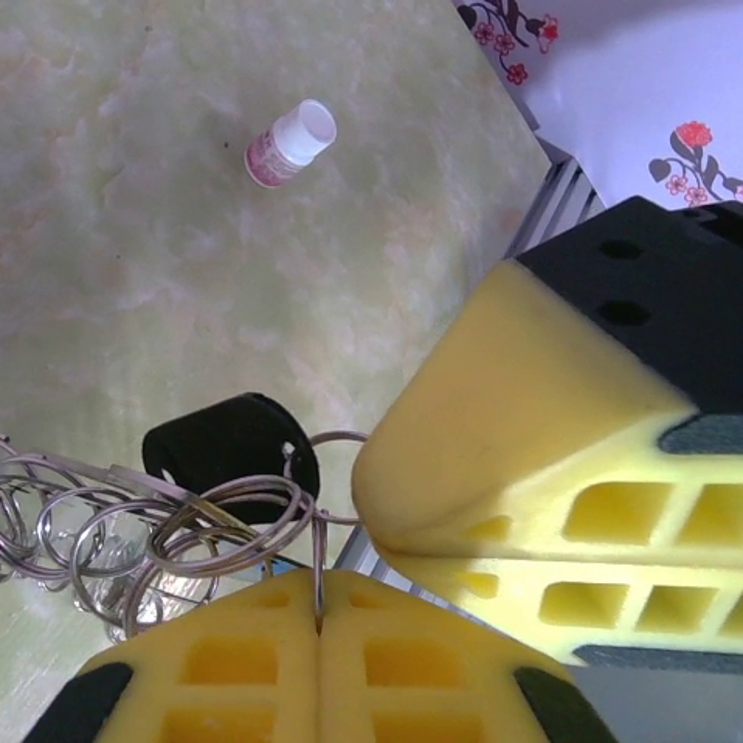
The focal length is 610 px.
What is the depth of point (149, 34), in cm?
32.6
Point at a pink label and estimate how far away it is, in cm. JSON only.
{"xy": [269, 166], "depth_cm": 33.7}
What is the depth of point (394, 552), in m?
0.08
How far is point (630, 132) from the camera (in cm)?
60.0
